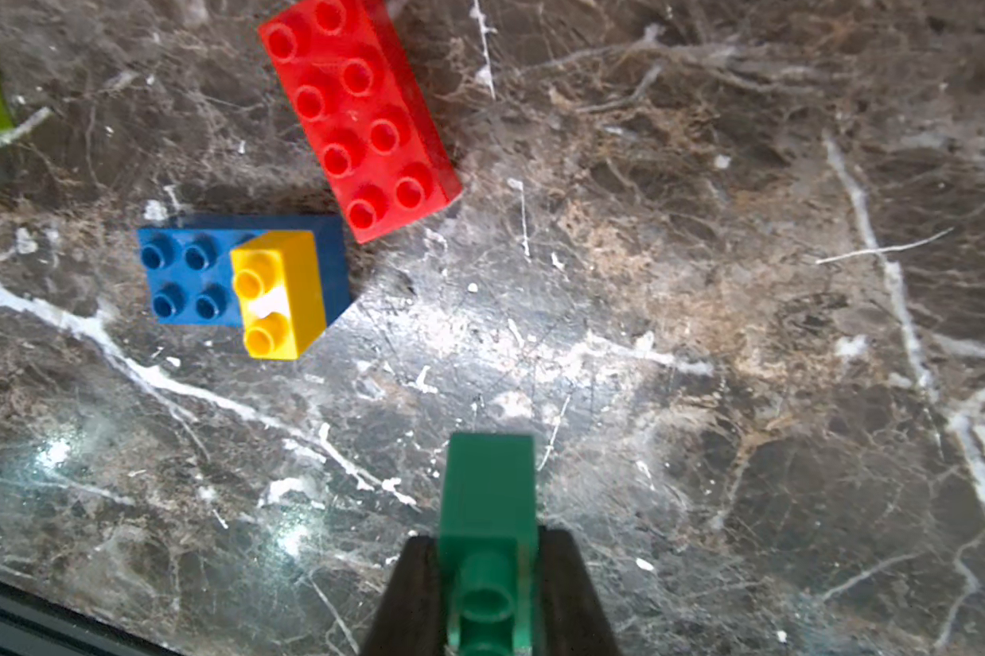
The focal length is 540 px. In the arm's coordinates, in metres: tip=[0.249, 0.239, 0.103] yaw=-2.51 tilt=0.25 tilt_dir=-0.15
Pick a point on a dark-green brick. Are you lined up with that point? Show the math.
Dark-green brick: pixel (488, 492)
Going straight down, the gripper lands at: (491, 562)
Gap right in the image ≈ 0.000 m
Gap up in the image ≈ 0.015 m
Image right, in the arm's axes = (cos(yaw), sin(yaw)) = (cos(-2.51), sin(-2.51)) = (-0.807, -0.590)
Image up, in the arm's axes = (-sin(yaw), cos(yaw)) = (0.590, -0.807)
Move = gap right * image right + gap up * image up = 0.000 * (-0.807, -0.590) + 0.015 * (0.590, -0.807) = (0.009, -0.012) m
Target = tip + move = (0.249, 0.239) + (0.009, -0.012) = (0.258, 0.227) m
Distance to move = sqrt(0.009^2 + (-0.012)^2) = 0.015 m
Lined up (within 0.02 m)? 0.015 < 0.02, so yes
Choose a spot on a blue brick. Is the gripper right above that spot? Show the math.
Blue brick: pixel (189, 281)
Going straight down, the gripper lands at: (491, 562)
Gap right in the image ≈ -0.116 m
Gap up in the image ≈ 0.017 m
Image right, in the arm's axes = (cos(yaw), sin(yaw)) = (cos(-2.51), sin(-2.51)) = (-0.807, -0.590)
Image up, in the arm's axes = (-sin(yaw), cos(yaw)) = (0.590, -0.807)
Move = gap right * image right + gap up * image up = -0.116 * (-0.807, -0.590) + 0.017 * (0.590, -0.807) = (0.104, 0.055) m
Target = tip + move = (0.249, 0.239) + (0.104, 0.055) = (0.353, 0.294) m
Distance to move = sqrt(0.104^2 + 0.055^2) = 0.118 m
Lined up (within 0.02 m)? 0.118 >= 0.02, so no
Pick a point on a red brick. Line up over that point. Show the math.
Red brick: pixel (360, 107)
Going straight down, the gripper lands at: (491, 562)
Gap right in the image ≈ -0.052 m
Gap up in the image ≈ 0.070 m
Image right, in the arm's axes = (cos(yaw), sin(yaw)) = (cos(-2.51), sin(-2.51)) = (-0.807, -0.590)
Image up, in the arm's axes = (-sin(yaw), cos(yaw)) = (0.590, -0.807)
Move = gap right * image right + gap up * image up = -0.052 * (-0.807, -0.590) + 0.070 * (0.590, -0.807) = (0.083, -0.026) m
Target = tip + move = (0.249, 0.239) + (0.083, -0.026) = (0.332, 0.213) m
Distance to move = sqrt(0.083^2 + (-0.026)^2) = 0.087 m
Lined up already (within 0.02 m)? 0.087 >= 0.02, so no
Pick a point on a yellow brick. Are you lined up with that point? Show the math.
Yellow brick: pixel (278, 293)
Going straight down, the gripper lands at: (491, 562)
Gap right in the image ≈ -0.072 m
Gap up in the image ≈ 0.023 m
Image right, in the arm's axes = (cos(yaw), sin(yaw)) = (cos(-2.51), sin(-2.51)) = (-0.807, -0.590)
Image up, in the arm's axes = (-sin(yaw), cos(yaw)) = (0.590, -0.807)
Move = gap right * image right + gap up * image up = -0.072 * (-0.807, -0.590) + 0.023 * (0.590, -0.807) = (0.072, 0.024) m
Target = tip + move = (0.249, 0.239) + (0.072, 0.024) = (0.321, 0.263) m
Distance to move = sqrt(0.072^2 + 0.024^2) = 0.076 m
Lined up (within 0.02 m)? 0.076 >= 0.02, so no
